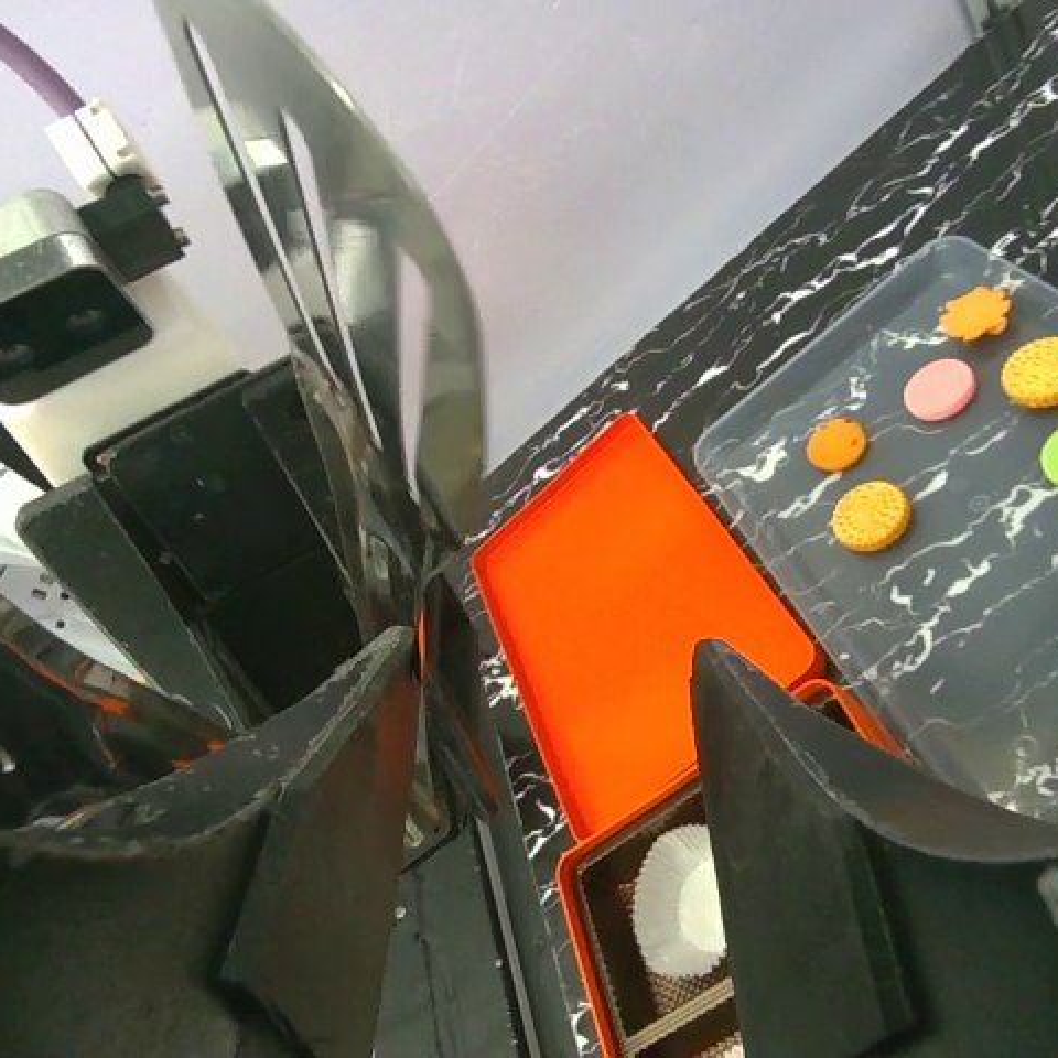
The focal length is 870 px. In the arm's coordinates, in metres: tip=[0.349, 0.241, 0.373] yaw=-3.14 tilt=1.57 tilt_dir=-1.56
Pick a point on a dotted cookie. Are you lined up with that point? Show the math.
Dotted cookie: pixel (876, 508)
Going straight down, the gripper lands at: (1055, 1008)
Offset right in the image ~ -0.007 m
Offset up in the image ~ 0.278 m
Image right, in the arm's axes = (cos(yaw), sin(yaw)) = (cos(-3.14), sin(-3.14)) = (-1.000, -0.002)
Image up, in the arm's axes = (-sin(yaw), cos(yaw)) = (0.002, -1.000)
Move = offset right * image right + offset up * image up = -0.007 * (-1.000, -0.002) + 0.278 * (0.002, -1.000) = (0.008, -0.278) m
Goal = tip + move = (0.349, 0.241) + (0.008, -0.278) = (0.357, -0.037) m
Distance to move = sqrt(0.008**2 + (-0.278)**2) = 0.278 m
Lined up (within 0.02 m)? 0.278 >= 0.02, so no
